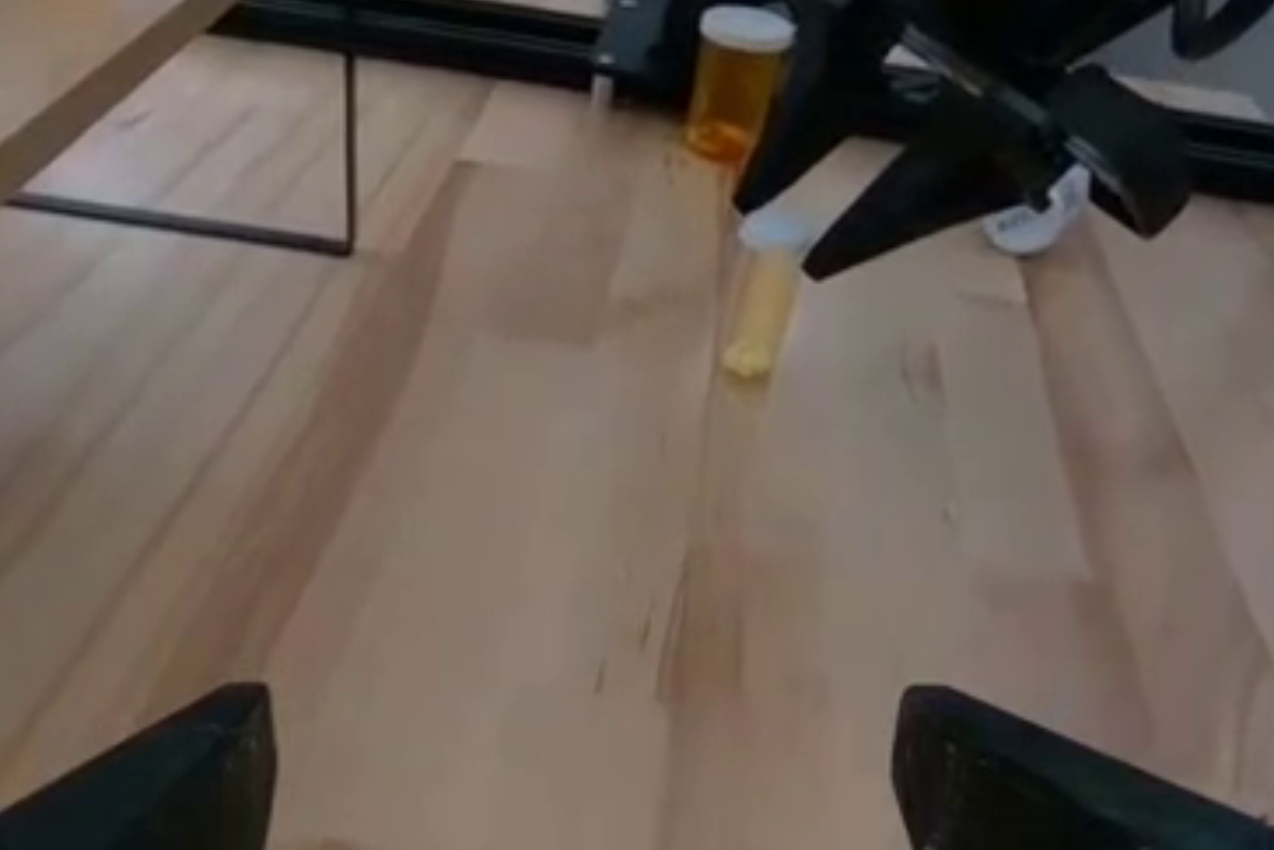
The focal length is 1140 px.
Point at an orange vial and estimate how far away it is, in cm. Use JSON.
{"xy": [743, 33], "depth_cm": 58.7}
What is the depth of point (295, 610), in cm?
33.7
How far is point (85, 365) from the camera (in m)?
0.417
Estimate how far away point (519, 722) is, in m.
0.313
